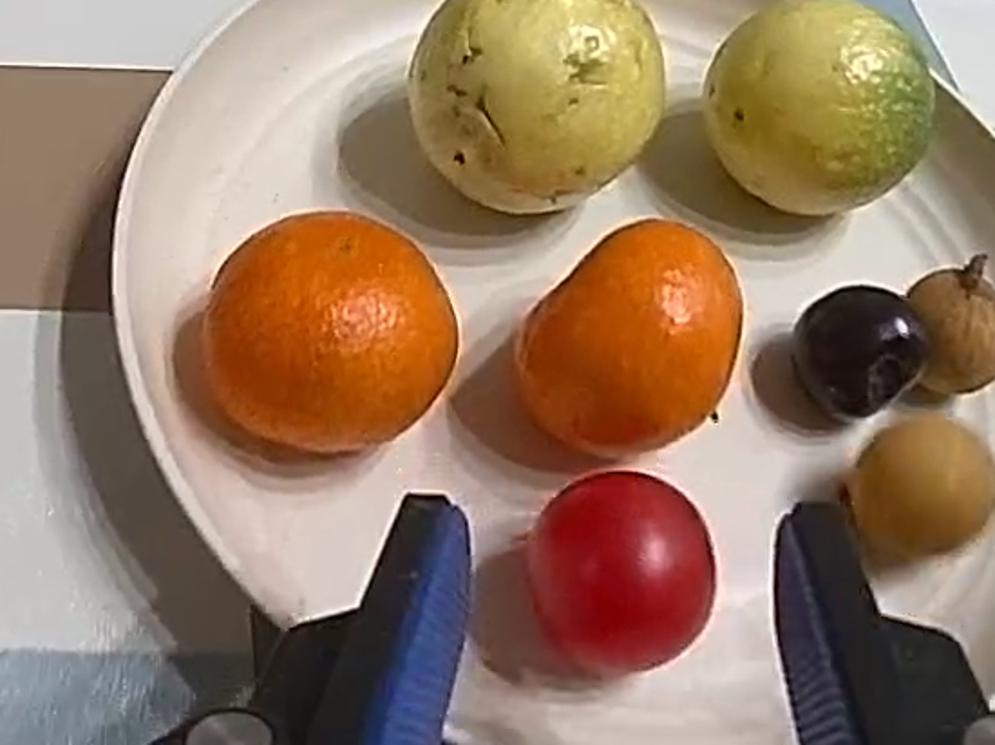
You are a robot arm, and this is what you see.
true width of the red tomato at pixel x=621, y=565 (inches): 1.1
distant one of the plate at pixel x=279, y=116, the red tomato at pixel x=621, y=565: plate
